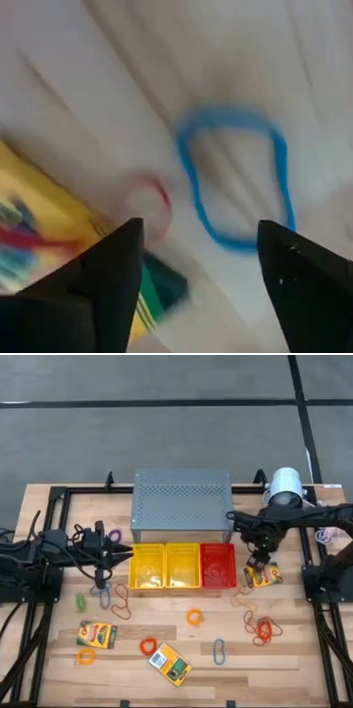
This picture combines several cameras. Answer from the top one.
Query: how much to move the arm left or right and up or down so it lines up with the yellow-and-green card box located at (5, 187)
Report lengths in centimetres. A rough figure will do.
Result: 7 cm left, 2 cm up
